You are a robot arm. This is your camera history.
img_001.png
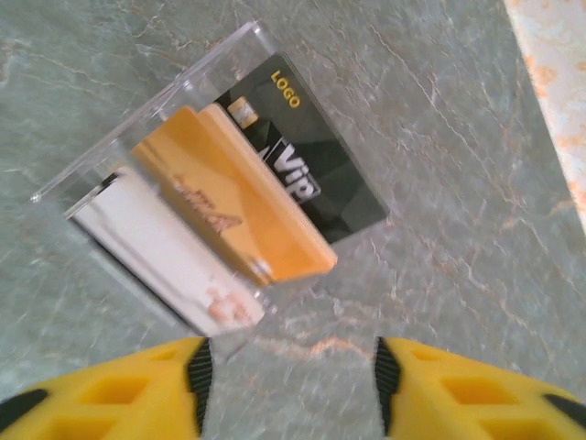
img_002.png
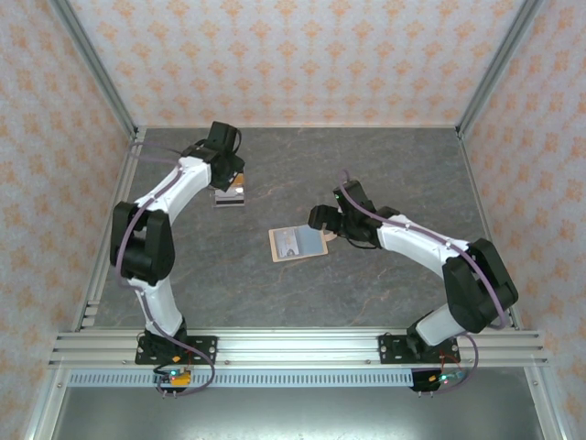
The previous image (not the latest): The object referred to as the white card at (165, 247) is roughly 0.085 m long.
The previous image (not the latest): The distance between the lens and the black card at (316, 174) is 0.157 m.
